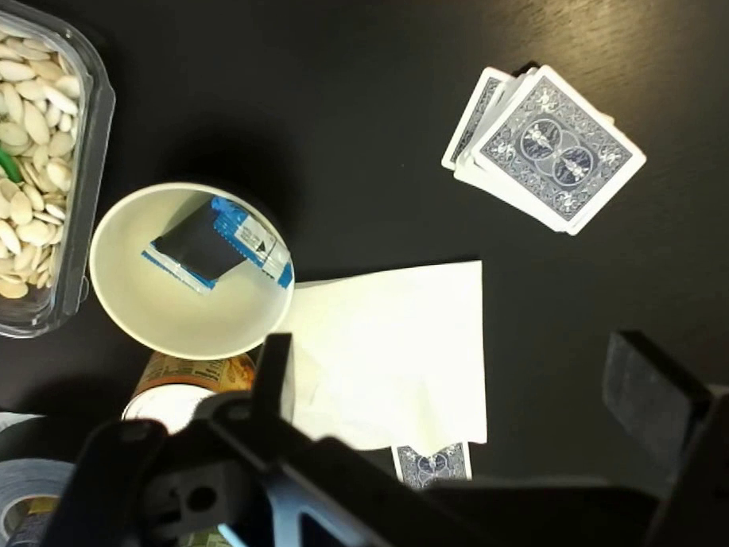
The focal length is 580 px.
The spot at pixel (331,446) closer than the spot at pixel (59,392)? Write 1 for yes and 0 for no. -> 1
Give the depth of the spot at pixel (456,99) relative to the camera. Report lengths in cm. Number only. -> 35.3
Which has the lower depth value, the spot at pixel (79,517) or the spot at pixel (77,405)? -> spot at pixel (79,517)
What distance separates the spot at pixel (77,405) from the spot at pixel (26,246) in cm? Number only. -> 17.8
